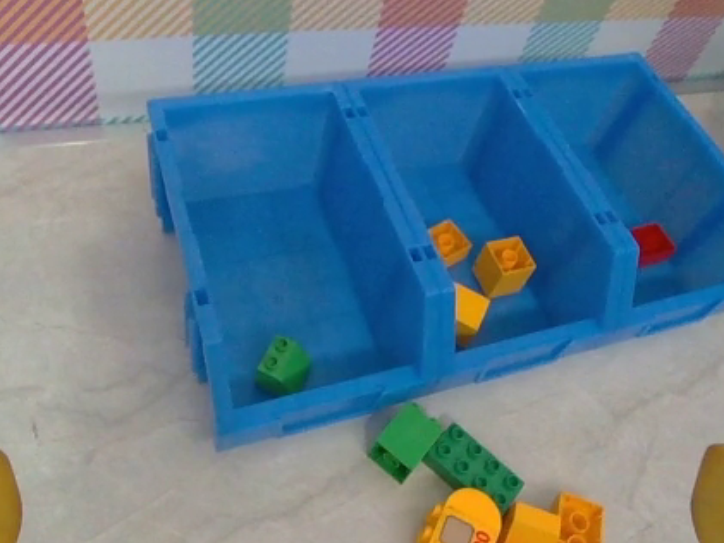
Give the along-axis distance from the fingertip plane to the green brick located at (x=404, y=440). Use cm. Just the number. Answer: 27.9
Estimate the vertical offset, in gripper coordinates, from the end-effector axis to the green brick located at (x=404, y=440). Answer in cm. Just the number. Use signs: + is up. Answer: -25.6
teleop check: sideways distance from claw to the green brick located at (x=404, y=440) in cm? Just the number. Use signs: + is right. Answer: 3.8
